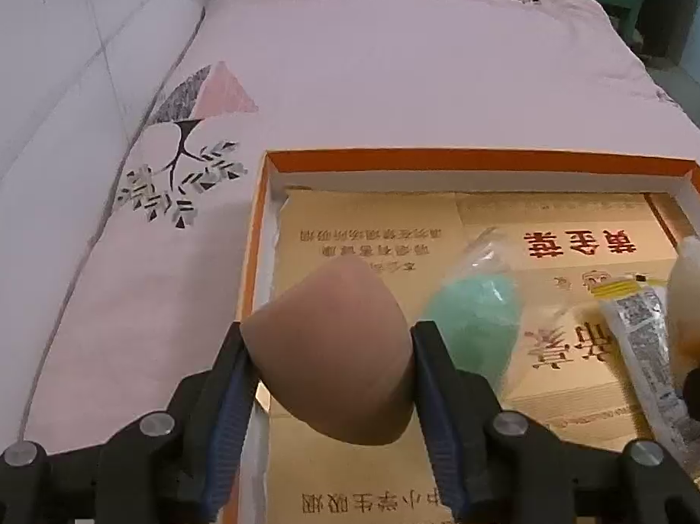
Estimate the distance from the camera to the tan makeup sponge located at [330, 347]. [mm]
approx. 97 millimeters

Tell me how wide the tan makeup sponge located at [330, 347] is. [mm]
approx. 34 millimeters

